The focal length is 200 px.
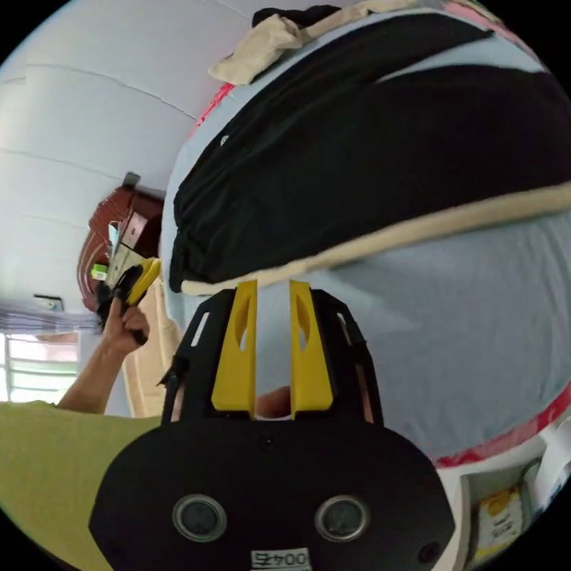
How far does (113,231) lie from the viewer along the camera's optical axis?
4.096 feet

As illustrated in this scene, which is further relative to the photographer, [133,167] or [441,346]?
[133,167]

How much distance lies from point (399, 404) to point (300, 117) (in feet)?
1.125

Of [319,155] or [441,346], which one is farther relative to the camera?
[319,155]

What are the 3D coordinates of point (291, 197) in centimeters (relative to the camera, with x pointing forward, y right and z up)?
(23.2, 0.8, 11.0)

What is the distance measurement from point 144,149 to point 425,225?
54.63 inches

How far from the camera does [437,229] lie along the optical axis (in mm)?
135

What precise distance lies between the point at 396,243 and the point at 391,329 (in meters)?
0.077

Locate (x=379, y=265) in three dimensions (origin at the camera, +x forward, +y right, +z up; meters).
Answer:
(0.176, 0.090, 0.020)

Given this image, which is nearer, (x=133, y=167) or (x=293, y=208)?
(x=293, y=208)

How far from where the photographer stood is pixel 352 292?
0.190 m

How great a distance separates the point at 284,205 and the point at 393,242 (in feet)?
0.460

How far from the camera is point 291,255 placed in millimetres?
225

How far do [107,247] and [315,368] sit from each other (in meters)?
2.207

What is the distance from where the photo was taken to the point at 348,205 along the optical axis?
18.4 cm

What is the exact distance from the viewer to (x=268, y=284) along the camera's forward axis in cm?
25.8

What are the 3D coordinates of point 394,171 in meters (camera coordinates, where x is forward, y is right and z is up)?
(0.152, 0.104, 0.107)

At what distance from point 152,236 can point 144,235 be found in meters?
0.073

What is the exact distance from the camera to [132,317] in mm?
300

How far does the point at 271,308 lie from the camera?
251 millimetres

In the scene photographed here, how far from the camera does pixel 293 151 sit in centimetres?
23.3

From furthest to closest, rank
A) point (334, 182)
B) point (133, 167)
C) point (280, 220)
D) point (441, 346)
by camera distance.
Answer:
point (133, 167)
point (280, 220)
point (334, 182)
point (441, 346)

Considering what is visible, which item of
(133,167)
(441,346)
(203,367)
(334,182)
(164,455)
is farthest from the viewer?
(133,167)
